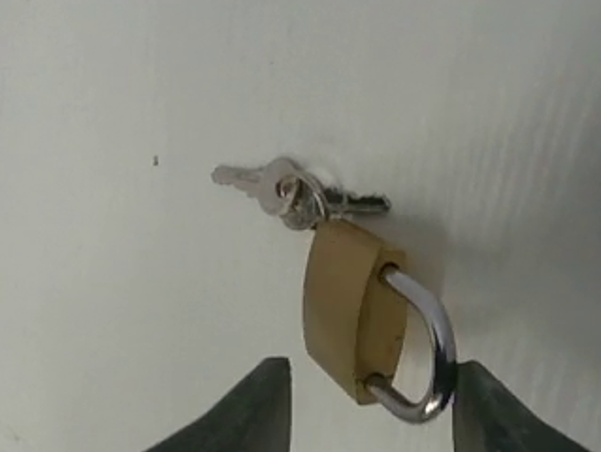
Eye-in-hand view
Prompt: What distance separates point (377, 449) from point (552, 138) (cm)? Round it.
Response: 9 centimeters

Prompt: Depth estimate for point (500, 198), please. [cm] Round it.
Response: 16 centimeters

Prompt: I need to know: is point (552, 138) over 20 centimeters from the camera? Reply YES or NO.
Response: NO

Prompt: Is point (100, 85) nearer the camera than point (402, 405), or is it the reverse?
Response: Point (402, 405)

Prompt: How much distance lies between point (500, 198) and point (48, 351), point to point (cm)? Round it.
Response: 21 centimeters

Prompt: Point (48, 351) is less than 15 centimeters from camera, true? Reply YES or NO.
Response: NO

